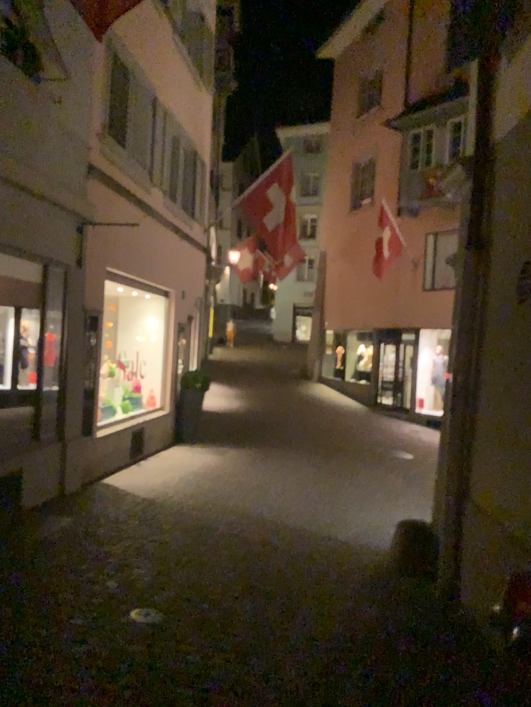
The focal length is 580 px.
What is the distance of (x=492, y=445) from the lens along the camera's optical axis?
3.97 meters

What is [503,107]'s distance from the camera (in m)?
4.18

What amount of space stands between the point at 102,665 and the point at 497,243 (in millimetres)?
3668

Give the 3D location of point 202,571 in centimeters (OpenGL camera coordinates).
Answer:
(-48, -173, -443)

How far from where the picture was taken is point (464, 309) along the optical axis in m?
4.42

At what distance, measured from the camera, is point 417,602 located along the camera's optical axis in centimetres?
402

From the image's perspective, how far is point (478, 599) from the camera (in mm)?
3551

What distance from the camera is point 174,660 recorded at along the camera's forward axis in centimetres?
304

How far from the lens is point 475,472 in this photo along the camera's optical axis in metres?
3.98

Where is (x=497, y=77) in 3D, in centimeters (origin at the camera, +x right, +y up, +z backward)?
(169, 194, -419)

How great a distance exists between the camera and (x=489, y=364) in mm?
4148

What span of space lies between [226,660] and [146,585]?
43.8 inches

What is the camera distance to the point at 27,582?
3809mm

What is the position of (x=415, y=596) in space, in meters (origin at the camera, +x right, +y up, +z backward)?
(1.07, -1.79, -4.12)
